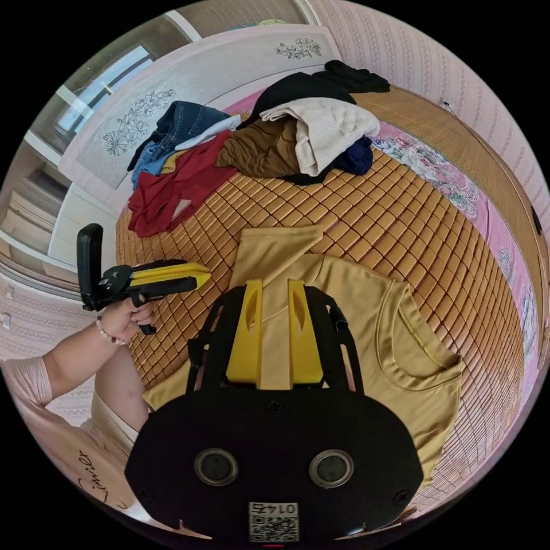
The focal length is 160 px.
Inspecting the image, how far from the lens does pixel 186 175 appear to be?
1.139 feet

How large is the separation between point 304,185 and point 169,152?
41.2 centimetres

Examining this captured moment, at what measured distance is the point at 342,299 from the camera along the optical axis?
19.6cm

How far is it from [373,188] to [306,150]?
0.13 metres

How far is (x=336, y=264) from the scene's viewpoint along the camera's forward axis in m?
0.20

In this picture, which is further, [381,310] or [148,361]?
[148,361]

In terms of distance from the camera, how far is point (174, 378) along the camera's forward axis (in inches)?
8.93

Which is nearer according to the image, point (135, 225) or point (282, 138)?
point (282, 138)

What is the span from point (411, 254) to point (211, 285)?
12.32 inches

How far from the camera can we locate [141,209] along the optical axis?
0.35 m

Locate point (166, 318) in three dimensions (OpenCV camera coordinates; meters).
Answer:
(-0.210, 0.073, 0.262)

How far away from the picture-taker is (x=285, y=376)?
0.19m

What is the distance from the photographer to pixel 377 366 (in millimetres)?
163

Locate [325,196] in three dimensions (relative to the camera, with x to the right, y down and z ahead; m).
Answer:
(0.082, -0.137, 0.237)

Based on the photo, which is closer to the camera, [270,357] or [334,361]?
[334,361]

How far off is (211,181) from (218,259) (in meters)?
0.21

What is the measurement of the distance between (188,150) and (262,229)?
398mm

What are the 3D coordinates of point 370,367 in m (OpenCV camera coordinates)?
(0.121, 0.111, 0.166)

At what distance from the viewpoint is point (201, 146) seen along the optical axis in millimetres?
352

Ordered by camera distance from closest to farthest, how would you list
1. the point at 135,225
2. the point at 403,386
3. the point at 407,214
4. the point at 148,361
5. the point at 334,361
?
the point at 334,361 < the point at 403,386 < the point at 407,214 < the point at 148,361 < the point at 135,225

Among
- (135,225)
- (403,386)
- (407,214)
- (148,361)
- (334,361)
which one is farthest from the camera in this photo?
(135,225)

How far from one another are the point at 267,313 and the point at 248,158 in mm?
309

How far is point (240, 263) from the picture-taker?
0.804 ft
